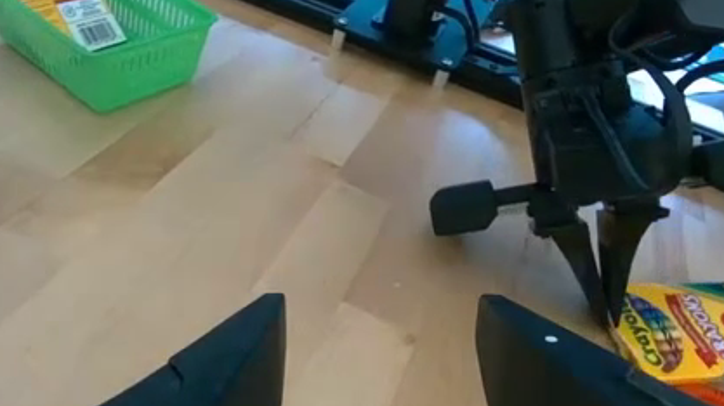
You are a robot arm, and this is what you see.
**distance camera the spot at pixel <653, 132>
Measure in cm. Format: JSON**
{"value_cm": 29.9}

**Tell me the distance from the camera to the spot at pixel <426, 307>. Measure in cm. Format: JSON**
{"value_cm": 33.4}

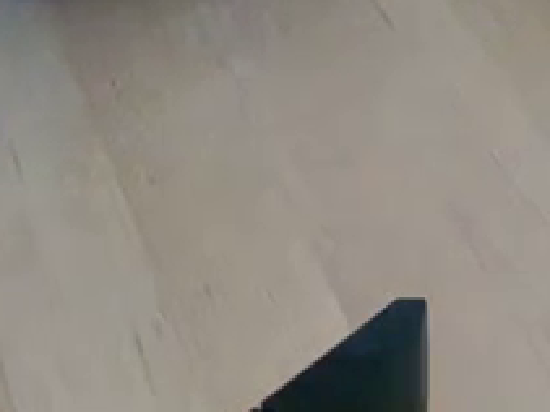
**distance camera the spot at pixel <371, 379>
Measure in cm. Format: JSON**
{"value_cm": 8.1}

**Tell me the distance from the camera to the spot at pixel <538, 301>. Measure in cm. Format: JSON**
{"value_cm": 25.8}

